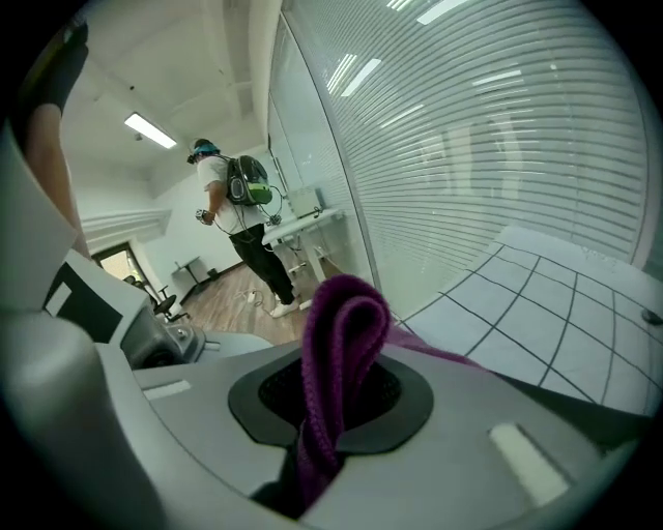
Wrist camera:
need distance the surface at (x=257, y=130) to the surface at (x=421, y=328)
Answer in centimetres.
436.8 centimetres
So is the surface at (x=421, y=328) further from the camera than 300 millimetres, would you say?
Nope
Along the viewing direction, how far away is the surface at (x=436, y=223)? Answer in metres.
0.470 metres
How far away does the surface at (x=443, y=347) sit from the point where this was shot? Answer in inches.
4.6 inches
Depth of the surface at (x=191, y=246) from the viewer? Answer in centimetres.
329.6 centimetres
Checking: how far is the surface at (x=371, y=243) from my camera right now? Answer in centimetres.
95.8 centimetres
